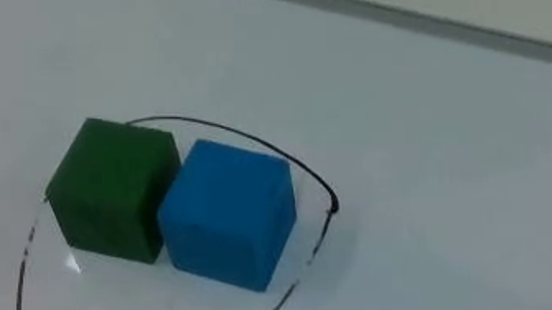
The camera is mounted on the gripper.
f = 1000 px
- Is the green cube at pixel (112,188) small enough across to fit a 1 inch opening? Reply YES or NO.
= NO
- What depth does the camera see the green cube at pixel (112,188) at, in inches? Number only.
= 19.0
